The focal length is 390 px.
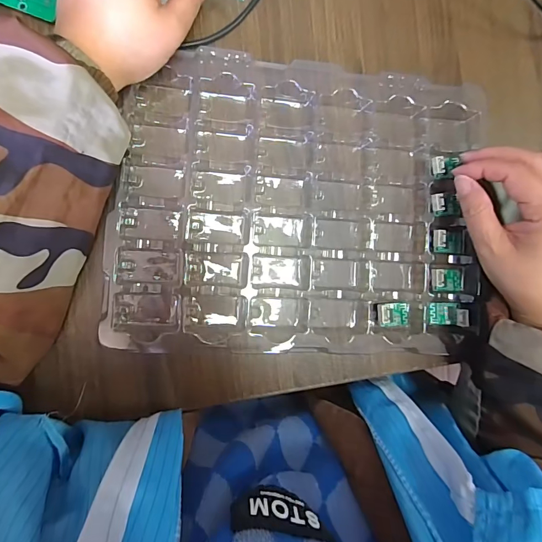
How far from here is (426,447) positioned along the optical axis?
25.4cm

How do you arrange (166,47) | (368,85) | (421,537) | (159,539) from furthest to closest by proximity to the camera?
(368,85), (166,47), (421,537), (159,539)

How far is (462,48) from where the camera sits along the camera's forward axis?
0.313 metres

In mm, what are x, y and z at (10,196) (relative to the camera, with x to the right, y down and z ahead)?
(-133, -39, 187)

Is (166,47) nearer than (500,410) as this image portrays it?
Yes

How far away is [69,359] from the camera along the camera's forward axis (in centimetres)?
26.0

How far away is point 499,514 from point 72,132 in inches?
10.68

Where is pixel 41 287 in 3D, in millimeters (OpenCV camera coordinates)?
(-135, 8, 222)

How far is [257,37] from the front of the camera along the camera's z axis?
0.274 m

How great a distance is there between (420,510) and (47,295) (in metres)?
0.232

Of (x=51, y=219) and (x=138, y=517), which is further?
(x=51, y=219)

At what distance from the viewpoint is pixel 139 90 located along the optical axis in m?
0.253

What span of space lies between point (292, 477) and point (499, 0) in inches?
15.89

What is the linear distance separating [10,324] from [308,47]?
11.03 inches

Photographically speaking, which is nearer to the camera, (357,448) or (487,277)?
(357,448)

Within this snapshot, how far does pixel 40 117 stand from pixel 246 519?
219 mm

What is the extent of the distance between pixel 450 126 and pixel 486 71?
63mm

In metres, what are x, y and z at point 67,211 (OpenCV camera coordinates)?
(-0.117, -0.035, 0.212)

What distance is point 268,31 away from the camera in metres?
0.276

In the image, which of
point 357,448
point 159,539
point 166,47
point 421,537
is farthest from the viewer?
point 357,448

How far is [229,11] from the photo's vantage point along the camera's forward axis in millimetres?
269

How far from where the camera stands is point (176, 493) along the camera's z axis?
0.658 feet

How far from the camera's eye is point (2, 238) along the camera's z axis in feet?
0.630
